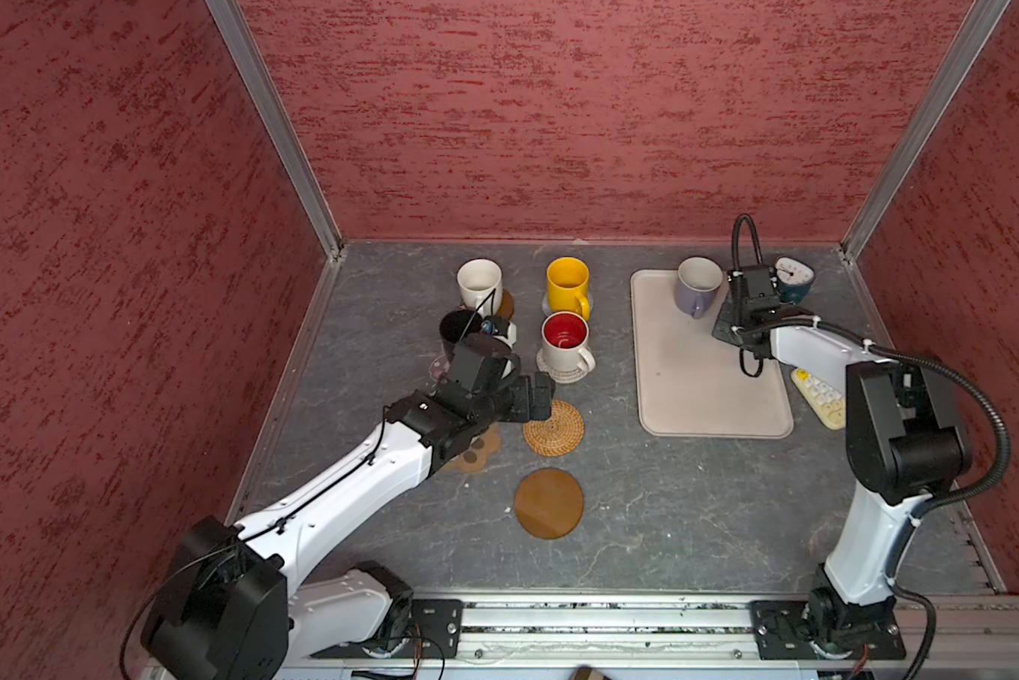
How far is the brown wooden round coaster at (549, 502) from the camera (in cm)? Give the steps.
Physical span: about 11.5 cm
Opposite edges: (523, 476), (575, 528)
Apparent span = sqrt((575 - 523)^2 + (528 - 476)^2) = 74 px
Focal length: about 540 px
Distance = focal length * physical span / apparent span = 540 * 11.5 / 74 = 83.9 cm
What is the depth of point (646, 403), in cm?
98.1
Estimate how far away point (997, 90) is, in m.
0.854
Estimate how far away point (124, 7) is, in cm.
69.0
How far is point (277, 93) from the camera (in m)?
0.989
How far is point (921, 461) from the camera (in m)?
0.516
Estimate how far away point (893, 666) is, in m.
0.734
